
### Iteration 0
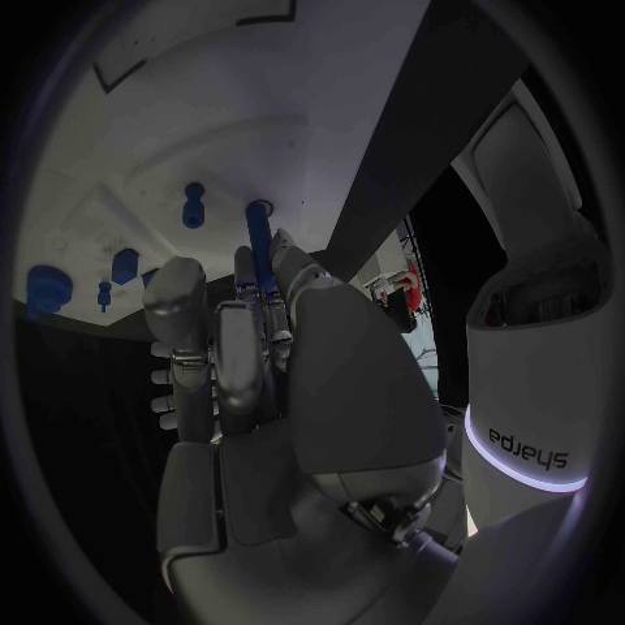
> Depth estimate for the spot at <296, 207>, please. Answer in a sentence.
From the lens, the spot at <296, 207> is about 14.1 centimetres away.
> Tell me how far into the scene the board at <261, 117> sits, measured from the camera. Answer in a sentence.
The range from the camera to the board at <261, 117> is 6.6 centimetres.

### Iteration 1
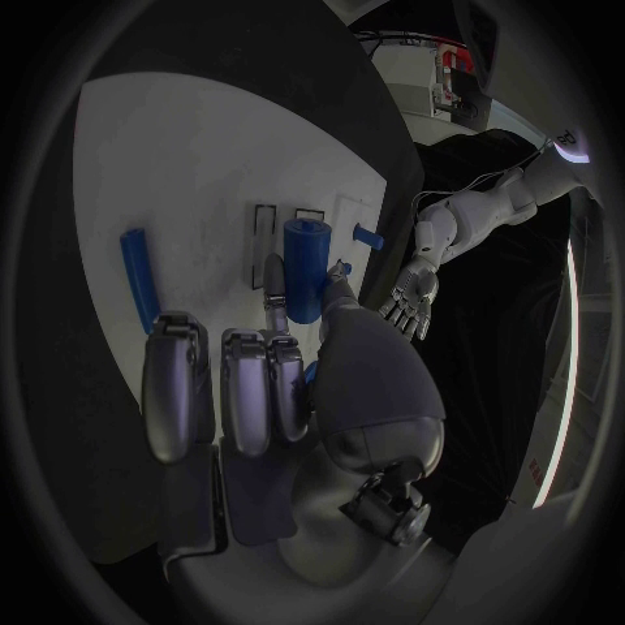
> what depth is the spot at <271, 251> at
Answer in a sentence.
The spot at <271, 251> appears at a camera distance of 14.2 centimetres.
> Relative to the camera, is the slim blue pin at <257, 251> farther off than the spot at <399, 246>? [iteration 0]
no
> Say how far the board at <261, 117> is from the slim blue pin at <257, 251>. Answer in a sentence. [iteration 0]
A straight line from the board at <261, 117> to the slim blue pin at <257, 251> would be 7.4 centimetres long.
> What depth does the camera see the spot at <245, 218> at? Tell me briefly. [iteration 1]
The spot at <245, 218> sits 12.3 centimetres from the camera.
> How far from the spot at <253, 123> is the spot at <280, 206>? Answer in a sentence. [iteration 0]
In the real scene, the spot at <280, 206> and the spot at <253, 123> are separated by 6.6 centimetres, point to point.
